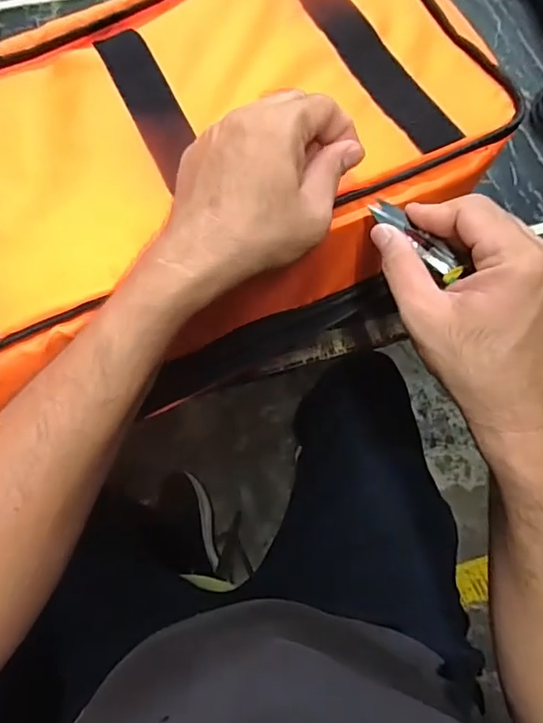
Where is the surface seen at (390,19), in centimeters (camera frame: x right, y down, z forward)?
(9.6, -27.8, 40.5)

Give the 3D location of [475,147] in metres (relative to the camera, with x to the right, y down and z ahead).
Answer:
(0.147, -0.156, 0.376)

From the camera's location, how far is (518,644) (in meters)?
0.343

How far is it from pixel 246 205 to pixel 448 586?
0.463 m

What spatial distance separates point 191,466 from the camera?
1221 millimetres

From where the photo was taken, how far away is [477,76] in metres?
0.400

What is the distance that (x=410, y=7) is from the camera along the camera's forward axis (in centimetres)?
41.3

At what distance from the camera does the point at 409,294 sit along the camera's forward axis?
0.306 metres

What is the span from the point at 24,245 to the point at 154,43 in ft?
0.633

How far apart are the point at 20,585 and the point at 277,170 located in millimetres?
244

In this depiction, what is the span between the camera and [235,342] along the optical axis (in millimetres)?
452

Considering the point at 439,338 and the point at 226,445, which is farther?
the point at 226,445

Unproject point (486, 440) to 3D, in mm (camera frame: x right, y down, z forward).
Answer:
(115, 41, 303)

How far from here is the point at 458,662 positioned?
51.3cm

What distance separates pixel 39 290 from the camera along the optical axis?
1.074ft

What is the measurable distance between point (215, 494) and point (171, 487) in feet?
0.639

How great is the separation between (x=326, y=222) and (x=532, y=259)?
10.5 centimetres

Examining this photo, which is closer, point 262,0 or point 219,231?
point 219,231

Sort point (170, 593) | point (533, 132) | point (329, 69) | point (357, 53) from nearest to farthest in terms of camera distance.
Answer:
point (329, 69)
point (357, 53)
point (533, 132)
point (170, 593)

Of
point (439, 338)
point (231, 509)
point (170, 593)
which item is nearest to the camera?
point (439, 338)

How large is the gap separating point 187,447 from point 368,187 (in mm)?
956

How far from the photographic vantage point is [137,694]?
0.360m

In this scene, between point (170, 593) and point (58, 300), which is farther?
point (170, 593)
